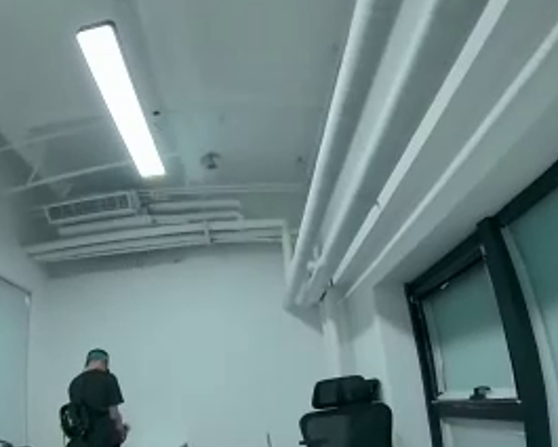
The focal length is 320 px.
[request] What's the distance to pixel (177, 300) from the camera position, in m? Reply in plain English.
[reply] The range from the camera to pixel (177, 300) is 3.253 metres.
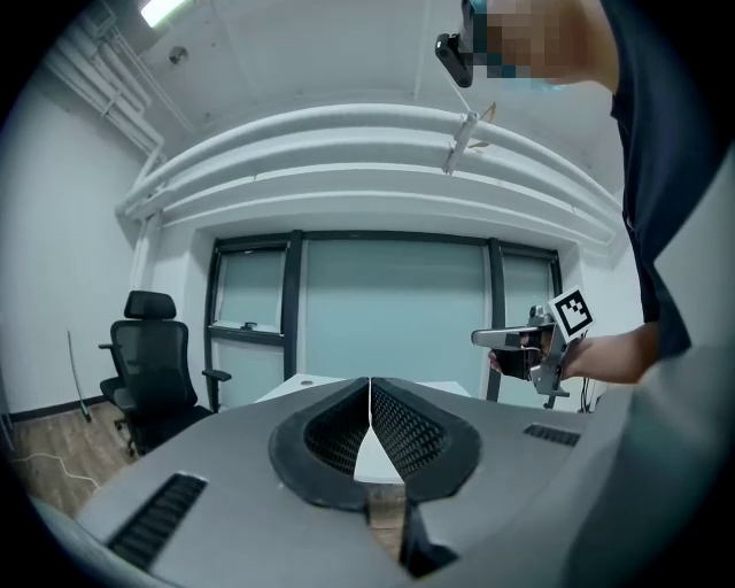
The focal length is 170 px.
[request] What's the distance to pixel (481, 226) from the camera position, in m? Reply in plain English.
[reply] The range from the camera to pixel (481, 226) is 1.170 metres.
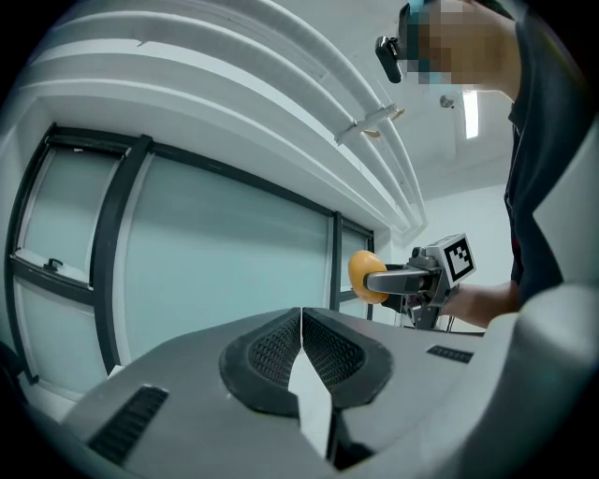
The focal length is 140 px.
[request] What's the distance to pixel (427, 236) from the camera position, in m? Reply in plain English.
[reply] The range from the camera to pixel (427, 236) is 2.229 metres.
